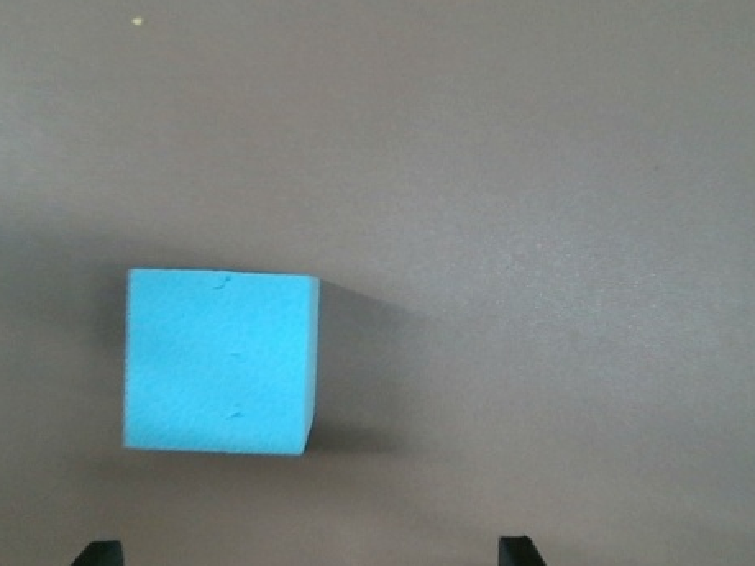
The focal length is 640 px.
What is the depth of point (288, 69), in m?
0.26
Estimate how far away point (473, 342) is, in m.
0.27
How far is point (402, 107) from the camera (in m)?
0.26
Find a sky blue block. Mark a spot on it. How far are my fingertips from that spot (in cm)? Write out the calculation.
Where the fingertips would meet: at (313, 547), depth ~ 16.4 cm
Sky blue block: at (222, 345), depth ~ 20.4 cm
Forward = object depth - fingertip depth = 20.4 - 16.4 = 4.0 cm
Right of the fingertips ~ -3.2 cm
Down from the fingertips ~ -5.0 cm
Total distance = sqrt(forward**2 + right**2 + down**2) = sqrt(4.0**2 + (-3.2)**2 + (-5.0)**2) = 7.2 cm
